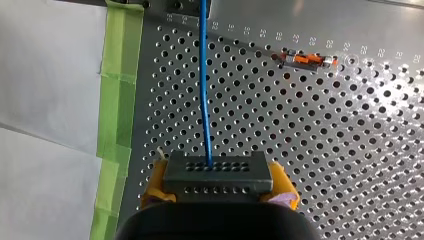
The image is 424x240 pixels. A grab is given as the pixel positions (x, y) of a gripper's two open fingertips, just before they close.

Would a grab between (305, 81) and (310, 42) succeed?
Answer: Yes

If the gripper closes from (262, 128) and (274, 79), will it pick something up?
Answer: No

